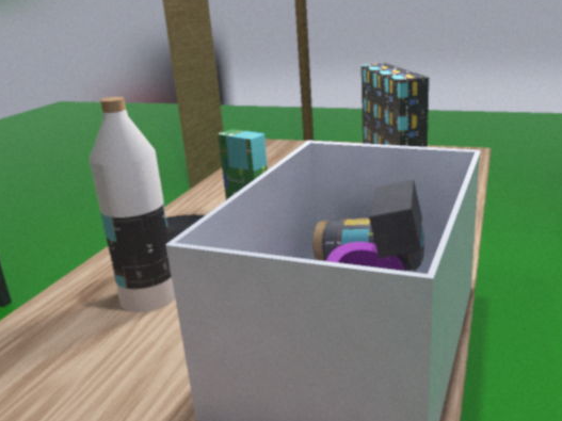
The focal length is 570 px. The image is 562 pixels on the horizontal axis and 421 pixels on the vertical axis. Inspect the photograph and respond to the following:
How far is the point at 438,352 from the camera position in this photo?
1.803 ft

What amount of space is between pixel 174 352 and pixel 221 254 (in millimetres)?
289

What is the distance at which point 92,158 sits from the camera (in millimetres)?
813

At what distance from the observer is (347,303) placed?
0.51m

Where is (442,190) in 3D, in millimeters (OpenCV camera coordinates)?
(236, -30, 822)

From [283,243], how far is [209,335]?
0.25 meters

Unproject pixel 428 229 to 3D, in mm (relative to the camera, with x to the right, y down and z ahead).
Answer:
(224, 29, 854)

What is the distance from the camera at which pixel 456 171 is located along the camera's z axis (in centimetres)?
80.3

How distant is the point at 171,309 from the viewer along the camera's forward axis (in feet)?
2.90

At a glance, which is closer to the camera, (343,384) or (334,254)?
(343,384)

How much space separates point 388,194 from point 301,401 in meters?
0.29

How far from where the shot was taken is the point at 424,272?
34.78 inches

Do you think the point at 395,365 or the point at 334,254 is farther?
the point at 334,254

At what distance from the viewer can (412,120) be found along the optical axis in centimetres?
104.4

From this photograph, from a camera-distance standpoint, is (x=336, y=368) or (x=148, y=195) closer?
(x=336, y=368)

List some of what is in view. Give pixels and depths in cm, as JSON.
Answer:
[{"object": "bottle", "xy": [131, 210], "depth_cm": 82.2}, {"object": "block", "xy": [396, 220], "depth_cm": 66.9}]

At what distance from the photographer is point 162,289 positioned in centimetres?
88.2

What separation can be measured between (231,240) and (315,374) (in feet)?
0.65
